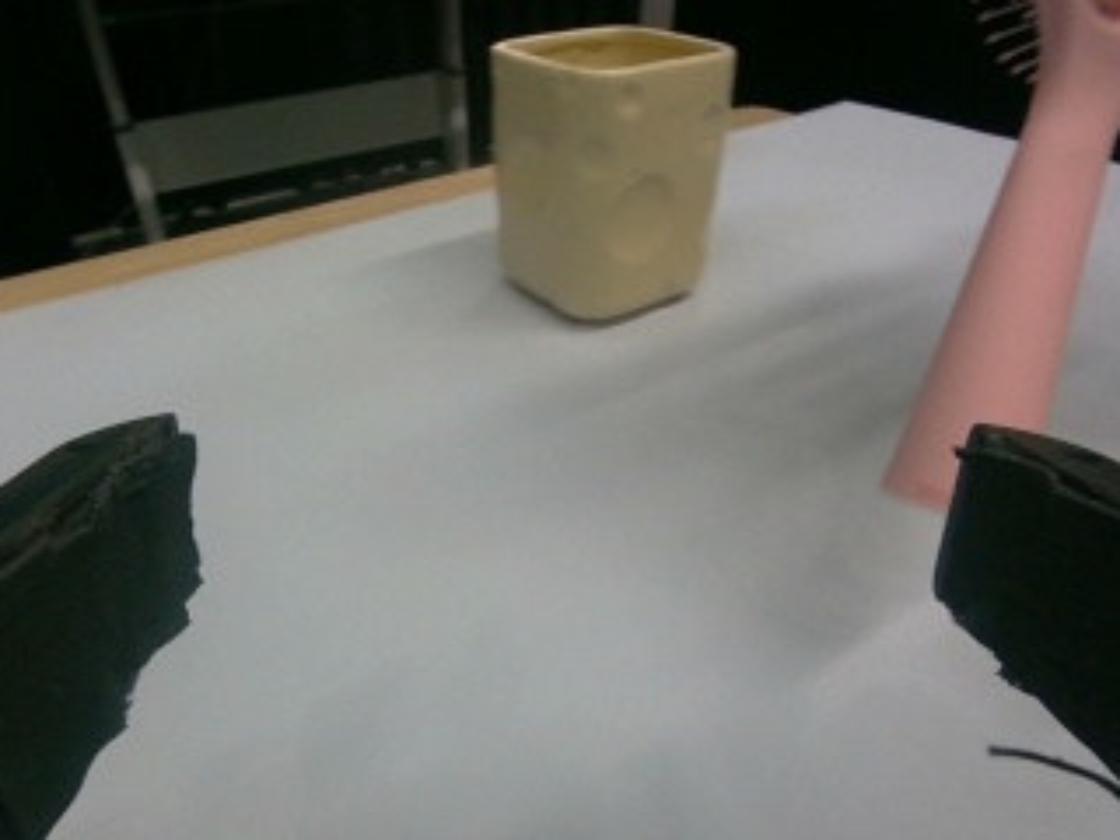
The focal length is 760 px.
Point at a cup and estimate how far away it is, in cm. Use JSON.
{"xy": [610, 92], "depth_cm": 28.7}
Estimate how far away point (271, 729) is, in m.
0.192
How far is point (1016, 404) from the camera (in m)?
0.166
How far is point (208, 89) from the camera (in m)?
1.616
